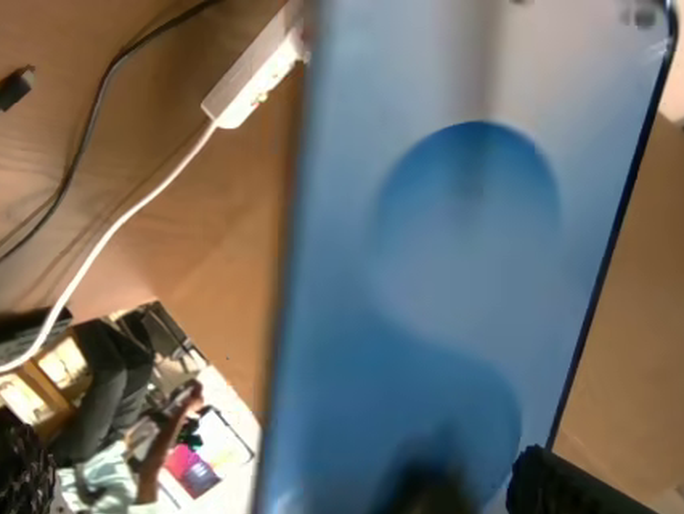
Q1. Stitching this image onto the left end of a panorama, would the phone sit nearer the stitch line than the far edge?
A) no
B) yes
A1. B)

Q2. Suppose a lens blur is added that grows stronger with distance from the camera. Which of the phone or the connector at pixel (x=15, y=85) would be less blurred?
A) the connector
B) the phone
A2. B)

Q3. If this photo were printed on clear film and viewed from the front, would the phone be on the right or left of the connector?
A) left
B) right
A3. B)

